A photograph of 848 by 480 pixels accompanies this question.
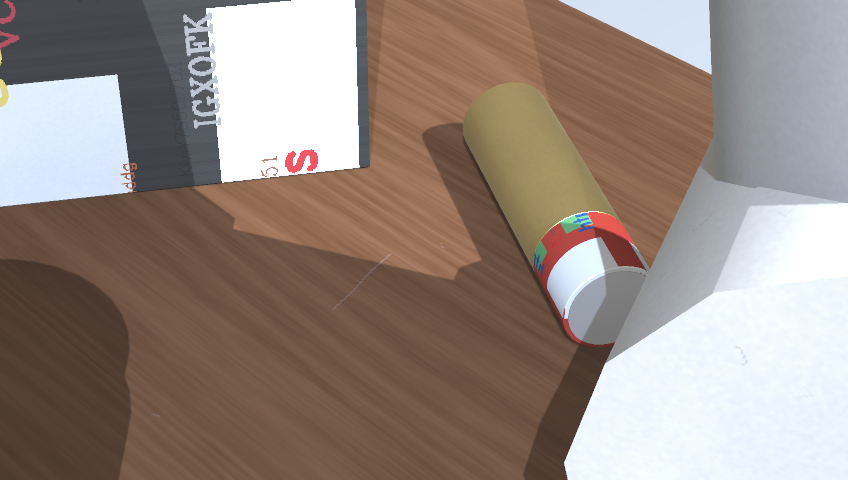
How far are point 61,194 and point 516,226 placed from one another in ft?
0.345

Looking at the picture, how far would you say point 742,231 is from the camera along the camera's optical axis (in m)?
0.155

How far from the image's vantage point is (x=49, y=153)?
366mm

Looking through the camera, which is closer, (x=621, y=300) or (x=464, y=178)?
(x=621, y=300)

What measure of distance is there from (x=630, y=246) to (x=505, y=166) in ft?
0.128

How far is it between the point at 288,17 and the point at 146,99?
0.037 meters

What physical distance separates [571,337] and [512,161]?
4.6cm

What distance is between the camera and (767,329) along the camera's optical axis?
0.485ft

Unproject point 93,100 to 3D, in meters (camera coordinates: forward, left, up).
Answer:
(0.359, 0.072, 0.031)

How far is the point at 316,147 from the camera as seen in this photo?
0.378 metres

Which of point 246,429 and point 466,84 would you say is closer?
point 246,429

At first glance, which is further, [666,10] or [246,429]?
[666,10]

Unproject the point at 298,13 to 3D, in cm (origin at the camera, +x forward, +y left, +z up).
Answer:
(35.6, 2.7, 4.9)

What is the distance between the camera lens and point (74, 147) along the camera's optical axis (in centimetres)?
36.6

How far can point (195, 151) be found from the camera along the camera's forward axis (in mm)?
373

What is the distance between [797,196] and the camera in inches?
6.13

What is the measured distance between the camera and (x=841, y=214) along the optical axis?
15.0 cm

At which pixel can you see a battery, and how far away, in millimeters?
[556, 212], 340 millimeters
